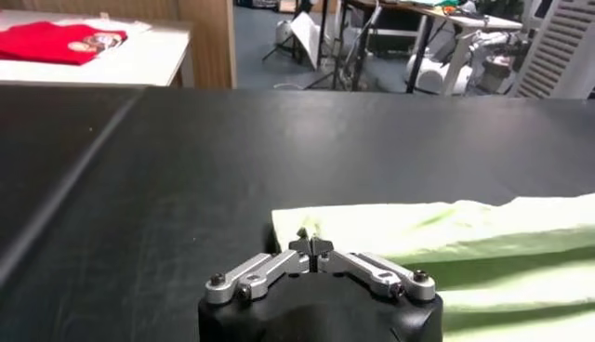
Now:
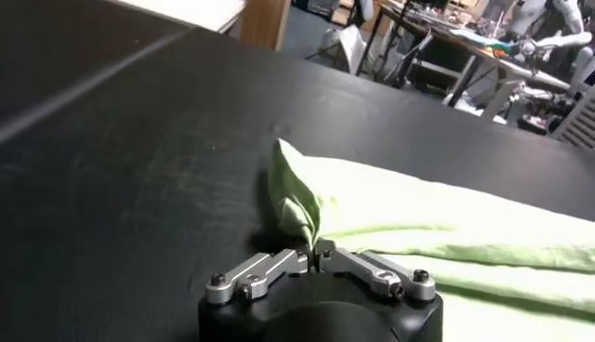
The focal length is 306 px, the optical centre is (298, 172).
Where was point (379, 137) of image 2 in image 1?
[352, 156]
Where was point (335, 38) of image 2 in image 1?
[288, 30]
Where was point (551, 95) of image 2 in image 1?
[507, 35]
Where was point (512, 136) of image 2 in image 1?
[476, 106]
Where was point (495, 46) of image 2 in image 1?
[444, 4]
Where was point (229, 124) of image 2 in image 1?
[204, 195]
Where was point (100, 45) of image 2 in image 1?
[57, 143]
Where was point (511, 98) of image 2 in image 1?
[471, 47]
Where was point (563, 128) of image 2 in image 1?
[526, 68]
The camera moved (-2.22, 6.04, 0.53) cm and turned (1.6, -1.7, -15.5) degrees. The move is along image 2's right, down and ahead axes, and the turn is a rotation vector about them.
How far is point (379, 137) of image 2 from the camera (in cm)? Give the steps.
In image 1: (352, 156)
Lens distortion: small
With the camera's turn undone = (352, 156) rotated by (-1.6, 1.7, 15.5) degrees = (362, 181)
Disparity in y = 181 - 137 = 44 px
Pixels from centre = 181 - 172 = 9 px
Depth = (focal length * move down - pixels from centre * move ahead) / disparity = (306 * 6.04 - 9 * 0.53) / 44 = (1848.24 - 4.77) / 44 = 1843.47 / 44 = 41.9 cm
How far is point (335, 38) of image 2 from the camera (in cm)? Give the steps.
In image 1: (288, 30)
Lens distortion: small
With the camera's turn undone = (288, 30) rotated by (-1.6, 1.7, 15.5) degrees = (334, 44)
Disparity in y = 44 - 38 = 6 px, too small to triangulate
Depth by eye: about 363.6 cm
